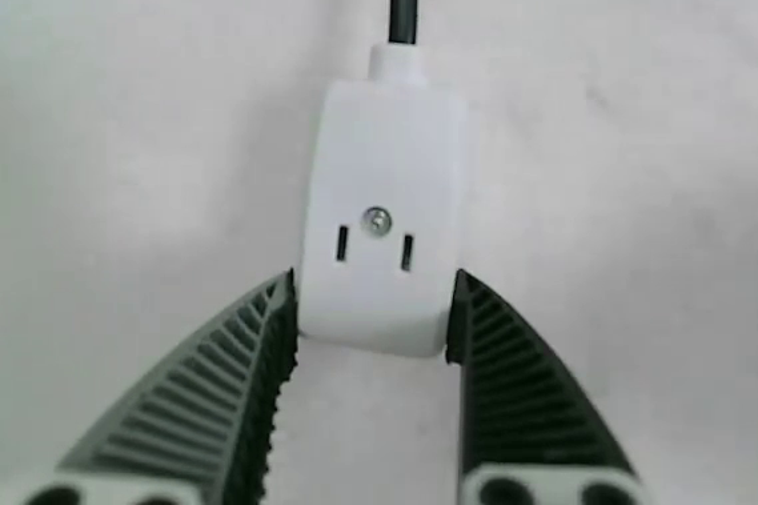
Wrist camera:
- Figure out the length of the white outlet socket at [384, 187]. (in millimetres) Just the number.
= 56
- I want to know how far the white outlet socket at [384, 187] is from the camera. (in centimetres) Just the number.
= 10.6
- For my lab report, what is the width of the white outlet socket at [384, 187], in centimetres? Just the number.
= 2.8
